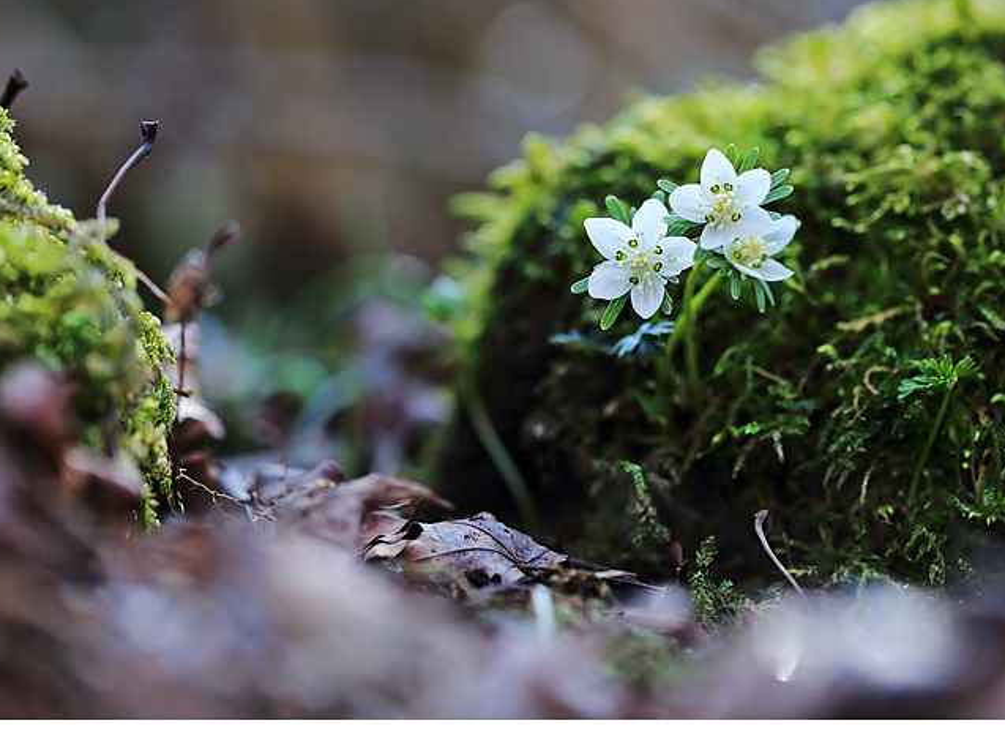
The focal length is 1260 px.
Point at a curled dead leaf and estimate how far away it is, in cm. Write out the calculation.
Location: (464, 551)
Edge pixels: (366, 545), (567, 558)
Span in the image = sqrt((567 - 366)**2 + (558 - 545)**2) = 201 px
Physical span ~ 4.0 cm
Distance = focal length * physical span / span in the image = 1260 * 4.0 / 201 = 25.1 cm
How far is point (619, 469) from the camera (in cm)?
30.3
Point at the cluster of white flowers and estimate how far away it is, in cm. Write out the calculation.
Location: (674, 253)
Edge pixels: (573, 286), (791, 190)
Span in the image = sqrt((791 - 573)**2 + (286 - 190)**2) = 238 px
Physical span ~ 4.8 cm
Distance = focal length * physical span / span in the image = 1260 * 4.8 / 238 = 25.4 cm
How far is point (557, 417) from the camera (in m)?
0.331
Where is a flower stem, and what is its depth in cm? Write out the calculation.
Location: (688, 322)
Edge pixels: (691, 398), (698, 264)
Span in the image = sqrt((698 - 691)**2 + (398 - 264)**2) = 134 px
Physical span ~ 3.0 cm
Distance = focal length * physical span / span in the image = 1260 * 3.0 / 134 = 28.2 cm
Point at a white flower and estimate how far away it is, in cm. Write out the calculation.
Location: (638, 258)
Edge pixels: (617, 297), (663, 204)
Span in the image = sqrt((663 - 617)**2 + (297 - 204)**2) = 104 px
Physical span ~ 2.1 cm
Distance = focal length * physical span / span in the image = 1260 * 2.1 / 104 = 25.4 cm
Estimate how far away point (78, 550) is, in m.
0.208
